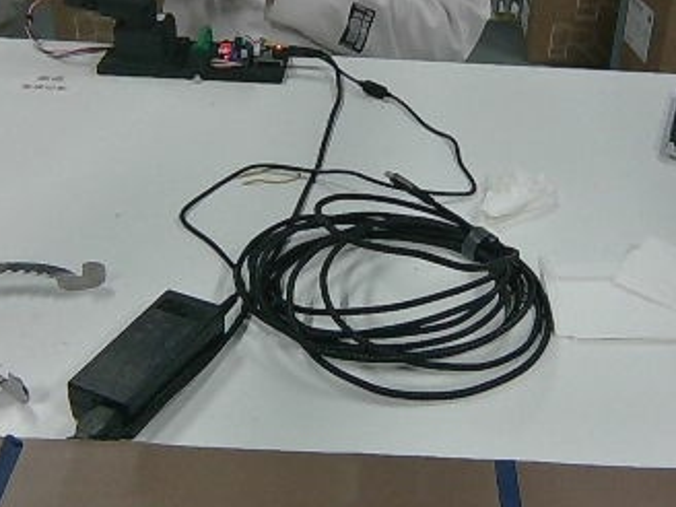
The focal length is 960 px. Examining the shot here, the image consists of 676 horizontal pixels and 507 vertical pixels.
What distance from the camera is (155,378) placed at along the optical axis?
59.2cm

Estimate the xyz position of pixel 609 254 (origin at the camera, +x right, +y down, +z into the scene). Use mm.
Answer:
(216, 1, 755)

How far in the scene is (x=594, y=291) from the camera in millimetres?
713

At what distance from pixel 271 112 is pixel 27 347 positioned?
15.41 inches

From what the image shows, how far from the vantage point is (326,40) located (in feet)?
3.974

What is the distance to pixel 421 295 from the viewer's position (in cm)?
70.5

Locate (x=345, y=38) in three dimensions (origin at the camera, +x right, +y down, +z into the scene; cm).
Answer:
(0.9, -27.5, 121.2)

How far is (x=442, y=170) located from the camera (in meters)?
0.870

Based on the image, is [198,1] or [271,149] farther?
[198,1]

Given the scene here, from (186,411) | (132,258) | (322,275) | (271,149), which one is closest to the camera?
(186,411)

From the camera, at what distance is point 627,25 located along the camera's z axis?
2.700 m

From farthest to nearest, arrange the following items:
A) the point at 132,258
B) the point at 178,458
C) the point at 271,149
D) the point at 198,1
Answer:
the point at 198,1
the point at 271,149
the point at 132,258
the point at 178,458

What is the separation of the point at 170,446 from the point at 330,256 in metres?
0.263

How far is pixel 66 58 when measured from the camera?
1058 millimetres

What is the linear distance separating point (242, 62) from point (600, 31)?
2.126 m

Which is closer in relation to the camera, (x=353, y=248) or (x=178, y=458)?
(x=178, y=458)

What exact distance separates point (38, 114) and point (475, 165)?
1.397 feet

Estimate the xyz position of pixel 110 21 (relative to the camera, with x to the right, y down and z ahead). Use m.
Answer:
(-0.259, -0.265, 1.098)

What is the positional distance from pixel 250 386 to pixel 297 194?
242 mm

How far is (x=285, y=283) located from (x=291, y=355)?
0.079 meters

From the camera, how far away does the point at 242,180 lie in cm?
84.5

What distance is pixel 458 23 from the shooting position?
1.285 m
